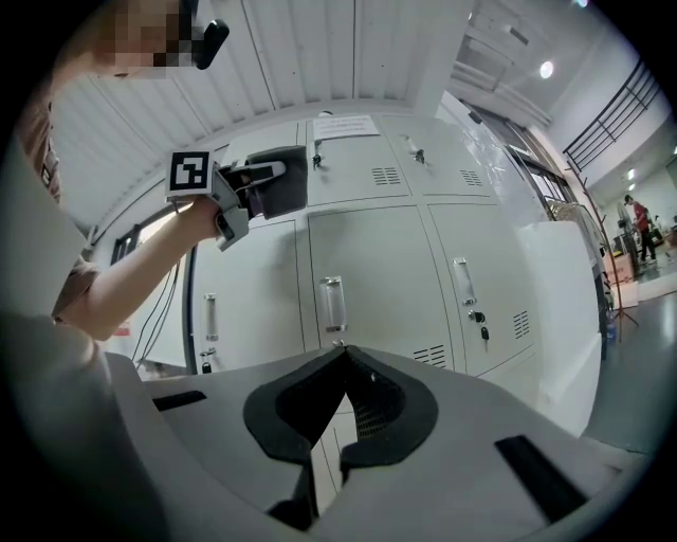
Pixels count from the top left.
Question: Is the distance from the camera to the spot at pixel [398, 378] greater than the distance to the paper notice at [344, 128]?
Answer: No.

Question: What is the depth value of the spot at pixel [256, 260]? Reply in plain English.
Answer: The depth is 32.5cm.

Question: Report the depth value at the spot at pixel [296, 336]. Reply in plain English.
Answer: Maybe 28.6cm.

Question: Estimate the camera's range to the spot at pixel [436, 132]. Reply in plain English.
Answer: I'd estimate 43.8cm.

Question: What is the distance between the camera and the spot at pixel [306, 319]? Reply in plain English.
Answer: 29.4cm, roughly.

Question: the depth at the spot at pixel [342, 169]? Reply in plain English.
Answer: That's 38.4cm.

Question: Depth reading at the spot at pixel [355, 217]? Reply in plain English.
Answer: I'd say 34.5cm.

